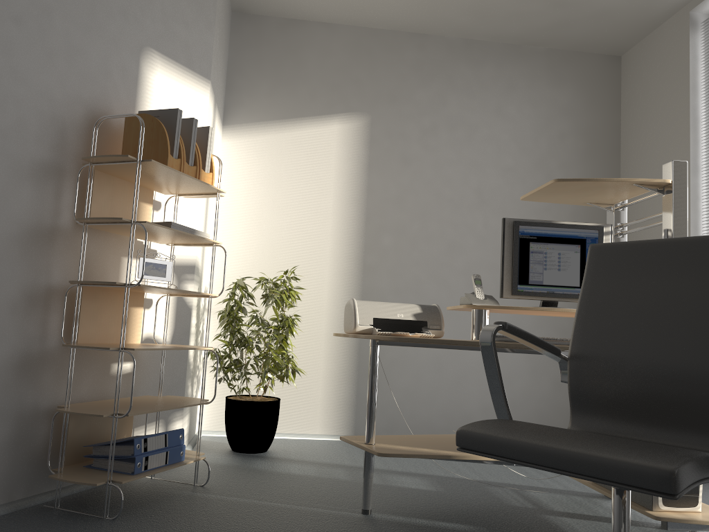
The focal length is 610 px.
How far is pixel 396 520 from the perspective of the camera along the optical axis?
8.07 ft

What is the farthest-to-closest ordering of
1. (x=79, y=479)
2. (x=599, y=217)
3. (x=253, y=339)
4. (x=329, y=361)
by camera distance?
(x=599, y=217)
(x=329, y=361)
(x=253, y=339)
(x=79, y=479)

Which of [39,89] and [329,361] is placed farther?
[329,361]

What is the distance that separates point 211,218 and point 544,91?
268 cm

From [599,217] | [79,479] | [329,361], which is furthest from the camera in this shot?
[599,217]

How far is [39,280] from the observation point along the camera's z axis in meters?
2.44

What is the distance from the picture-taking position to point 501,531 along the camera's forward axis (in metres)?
2.39

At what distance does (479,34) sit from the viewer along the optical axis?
457 cm

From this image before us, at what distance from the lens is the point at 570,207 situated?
4614 millimetres

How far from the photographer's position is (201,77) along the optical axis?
3474 mm

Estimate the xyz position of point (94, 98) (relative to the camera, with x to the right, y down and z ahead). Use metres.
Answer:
(-1.15, -0.74, 2.71)

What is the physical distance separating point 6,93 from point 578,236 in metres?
2.46

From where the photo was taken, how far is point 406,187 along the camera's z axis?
4.47 meters

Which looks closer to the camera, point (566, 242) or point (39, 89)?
point (39, 89)

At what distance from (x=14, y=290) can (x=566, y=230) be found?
2.35m

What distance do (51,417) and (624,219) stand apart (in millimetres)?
2827

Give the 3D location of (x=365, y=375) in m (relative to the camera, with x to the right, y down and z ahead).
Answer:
(0.08, 0.76, 4.30)

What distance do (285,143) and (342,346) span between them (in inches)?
59.2

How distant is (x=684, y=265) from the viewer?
1632 mm

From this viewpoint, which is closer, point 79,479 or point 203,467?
point 79,479

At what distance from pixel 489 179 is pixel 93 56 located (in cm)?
286

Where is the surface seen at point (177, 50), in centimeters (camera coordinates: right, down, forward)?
(-94, -115, 326)

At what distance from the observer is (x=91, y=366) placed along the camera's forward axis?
8.89ft
